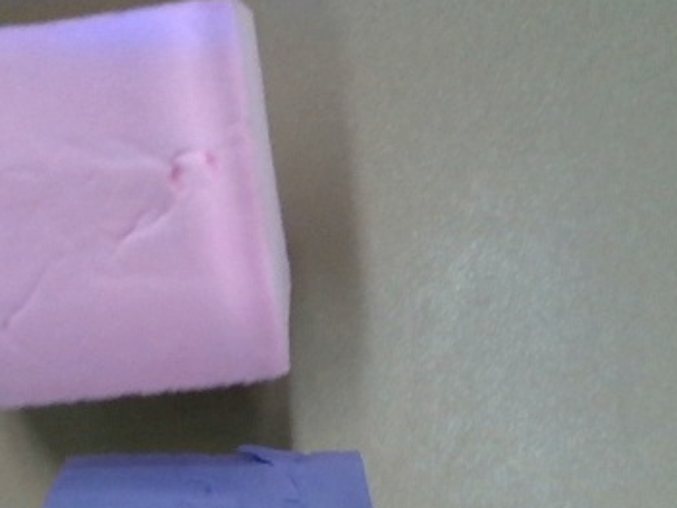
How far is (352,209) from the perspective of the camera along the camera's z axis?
18.6cm

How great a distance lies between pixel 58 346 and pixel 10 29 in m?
0.05

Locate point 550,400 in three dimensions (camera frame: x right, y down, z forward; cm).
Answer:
(5.5, 3.9, 19.9)

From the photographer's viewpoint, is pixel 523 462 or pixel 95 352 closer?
pixel 95 352

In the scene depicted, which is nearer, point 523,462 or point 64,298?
point 64,298

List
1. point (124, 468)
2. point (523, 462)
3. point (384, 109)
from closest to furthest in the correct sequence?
point (124, 468) < point (384, 109) < point (523, 462)

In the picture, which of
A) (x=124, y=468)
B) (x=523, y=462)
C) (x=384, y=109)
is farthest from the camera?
(x=523, y=462)

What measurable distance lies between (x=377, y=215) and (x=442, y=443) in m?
0.07

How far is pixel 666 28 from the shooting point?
18.0cm

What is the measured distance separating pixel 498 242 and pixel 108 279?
101mm

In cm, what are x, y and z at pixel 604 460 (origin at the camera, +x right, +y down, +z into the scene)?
(7.2, 5.6, 20.4)

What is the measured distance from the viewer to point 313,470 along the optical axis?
148 millimetres

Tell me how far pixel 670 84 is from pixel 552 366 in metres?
0.07

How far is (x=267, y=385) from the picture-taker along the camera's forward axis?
0.639 feet

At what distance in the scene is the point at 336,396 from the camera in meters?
0.20

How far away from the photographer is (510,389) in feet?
0.65

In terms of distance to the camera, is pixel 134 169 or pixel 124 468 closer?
pixel 134 169

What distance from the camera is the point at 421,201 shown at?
186mm

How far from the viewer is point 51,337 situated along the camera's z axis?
127 millimetres

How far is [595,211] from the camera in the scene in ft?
0.62

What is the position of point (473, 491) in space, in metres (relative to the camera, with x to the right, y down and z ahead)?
(0.037, 0.066, 0.204)

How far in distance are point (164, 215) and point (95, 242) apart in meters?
0.01
